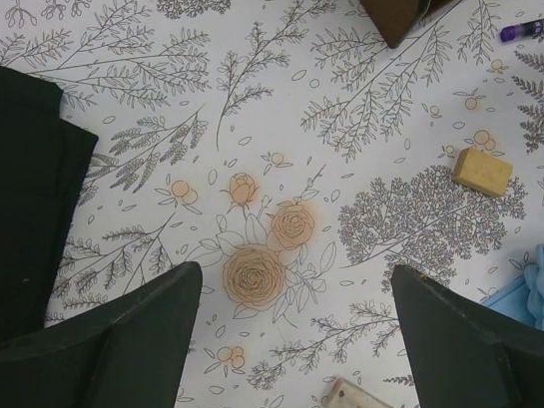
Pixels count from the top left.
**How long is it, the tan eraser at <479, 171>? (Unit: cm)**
3.4 cm

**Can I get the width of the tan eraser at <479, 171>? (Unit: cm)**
2.3 cm

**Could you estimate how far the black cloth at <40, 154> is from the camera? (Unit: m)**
0.228 m

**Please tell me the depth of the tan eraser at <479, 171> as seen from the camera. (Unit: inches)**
9.8 in

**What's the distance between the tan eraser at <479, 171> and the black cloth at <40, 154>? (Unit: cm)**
26.9 cm

